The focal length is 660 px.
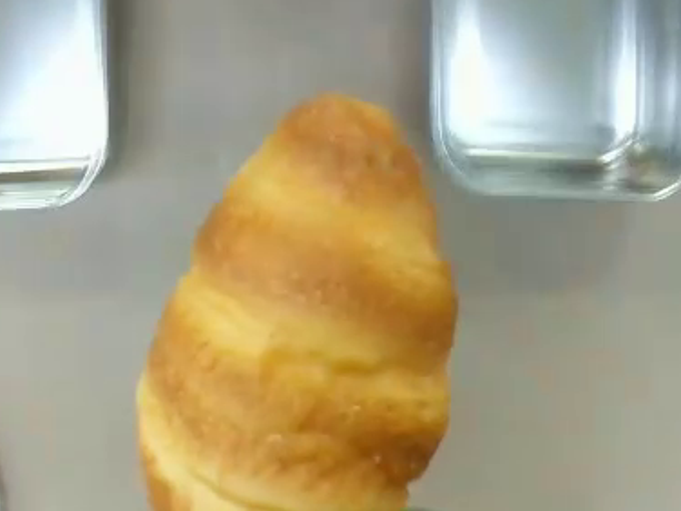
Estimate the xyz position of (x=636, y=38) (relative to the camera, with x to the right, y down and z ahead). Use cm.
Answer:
(15.3, -11.1, 30.1)

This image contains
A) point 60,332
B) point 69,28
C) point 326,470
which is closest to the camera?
point 326,470

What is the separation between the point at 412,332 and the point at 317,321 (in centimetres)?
1.5

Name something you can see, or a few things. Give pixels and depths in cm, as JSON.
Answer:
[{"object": "bread", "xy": [303, 345], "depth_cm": 9.3}]

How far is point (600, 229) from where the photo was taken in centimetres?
33.3

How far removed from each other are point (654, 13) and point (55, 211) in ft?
1.054

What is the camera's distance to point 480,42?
306 mm

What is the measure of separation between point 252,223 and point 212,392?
26 millimetres

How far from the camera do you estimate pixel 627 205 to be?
33.0 cm

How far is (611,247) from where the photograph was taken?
336mm

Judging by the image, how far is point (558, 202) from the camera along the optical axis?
32.8cm

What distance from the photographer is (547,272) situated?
1.109 feet

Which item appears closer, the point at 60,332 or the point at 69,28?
the point at 69,28

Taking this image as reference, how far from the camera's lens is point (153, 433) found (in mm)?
100

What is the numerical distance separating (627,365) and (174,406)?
0.326m

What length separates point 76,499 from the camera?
363 millimetres

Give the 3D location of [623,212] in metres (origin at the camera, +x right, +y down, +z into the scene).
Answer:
(0.153, -0.024, 0.331)

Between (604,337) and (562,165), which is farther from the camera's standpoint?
(604,337)
